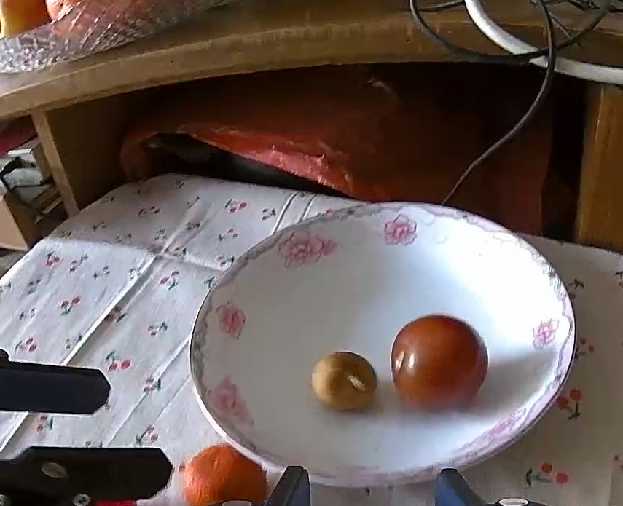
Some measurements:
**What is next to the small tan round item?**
a dark red tomato

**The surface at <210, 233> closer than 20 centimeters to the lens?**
nope

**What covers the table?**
a white cloth with a cherry print

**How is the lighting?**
daylight, with shadows under the shelf

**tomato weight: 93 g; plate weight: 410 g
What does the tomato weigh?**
93 g

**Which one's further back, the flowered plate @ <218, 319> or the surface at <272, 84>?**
the surface at <272, 84>

